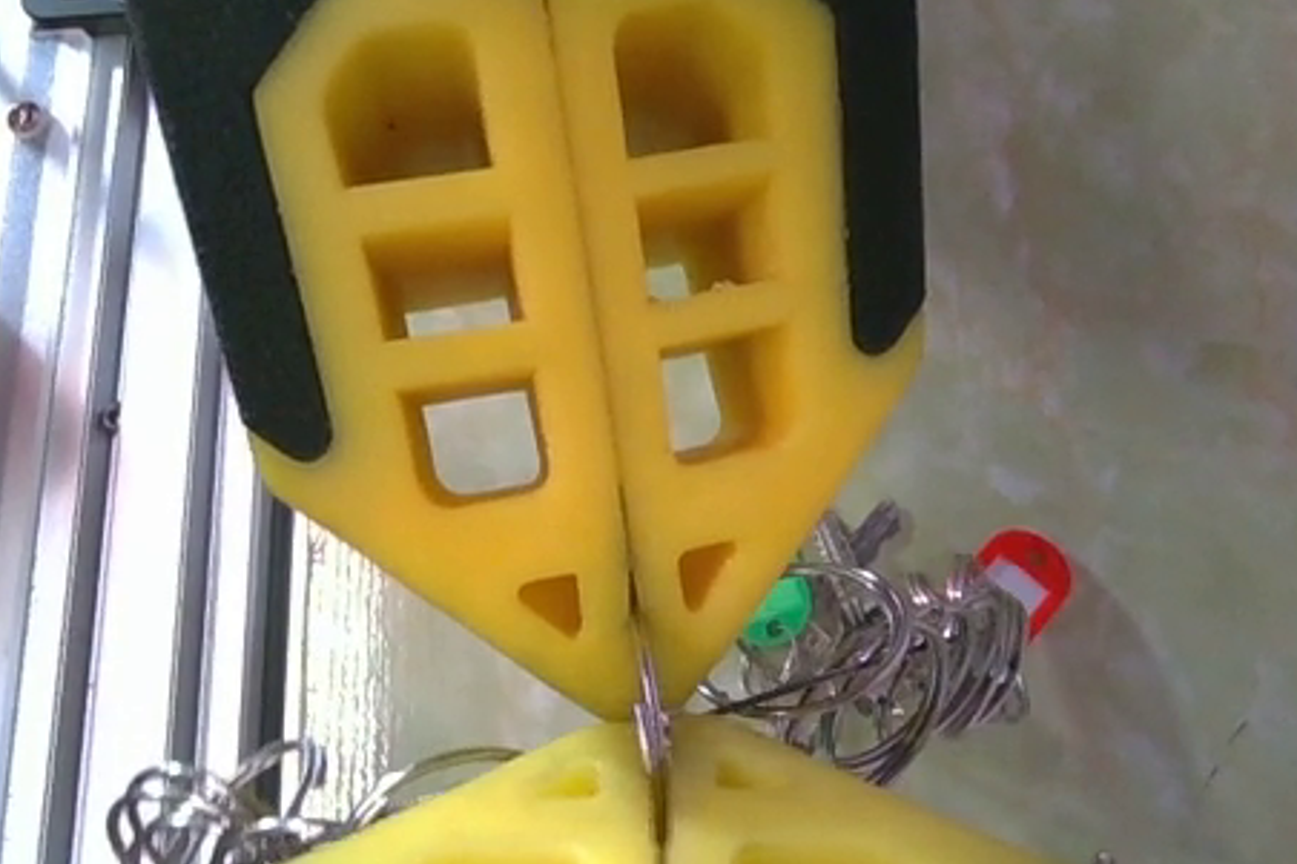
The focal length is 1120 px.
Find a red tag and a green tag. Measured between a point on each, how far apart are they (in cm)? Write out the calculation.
Red tag: at (1020, 558), depth ≈ 27.2 cm
Green tag: at (779, 630), depth ≈ 26.5 cm
Gap in the image plane ≈ 6.2 cm
Depth gap = 27.2 - 26.5 = 0.7 cm
Distance = √(gap in the image plane² + depth gap²) = √(6.2² + 0.7²) = 6.2 cm
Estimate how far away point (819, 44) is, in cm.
7.8
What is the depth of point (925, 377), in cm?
29.3
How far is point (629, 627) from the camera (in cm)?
8.7
